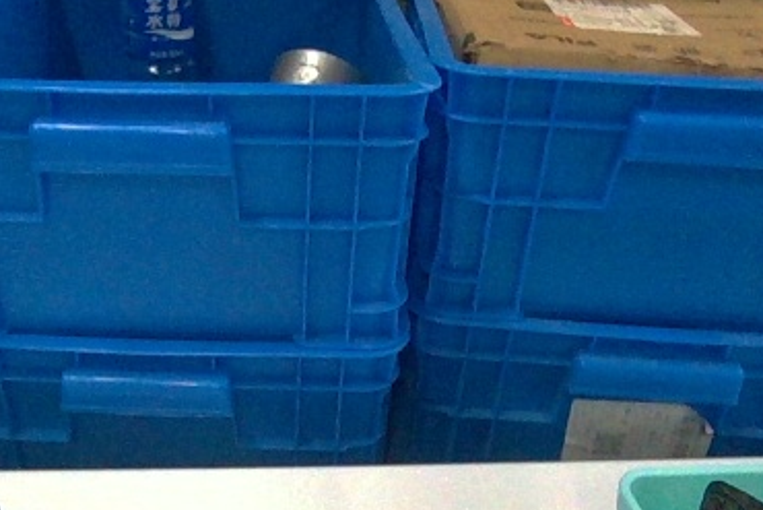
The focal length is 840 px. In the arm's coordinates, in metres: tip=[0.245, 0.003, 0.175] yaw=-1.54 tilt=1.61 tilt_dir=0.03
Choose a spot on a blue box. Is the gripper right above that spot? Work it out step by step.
Blue box: pixel (69, 197)
Where the gripper would land: below the picture
Offset right in the picture ≈ -0.121 m
Offset up in the picture ≈ 0.356 m
Picture right, in the arm's axes = (cos(yaw), sin(yaw)) = (cos(-1.54), sin(-1.54)) = (0.031, -1.000)
Picture up, in the arm's axes = (-sin(yaw), cos(yaw)) = (1.000, 0.031)
Move = offset right · picture right + offset up · picture up = -0.121 · (0.031, -1.000) + 0.356 · (1.000, 0.031) = (0.352, 0.132) m
Goal = tip + move = (0.245, 0.003) + (0.352, 0.132) = (0.597, 0.135) m
Length of the move = √(0.352² + 0.132²) = 0.376 m
Lined up (within 0.02 m)? 0.376 ≥ 0.02, so no
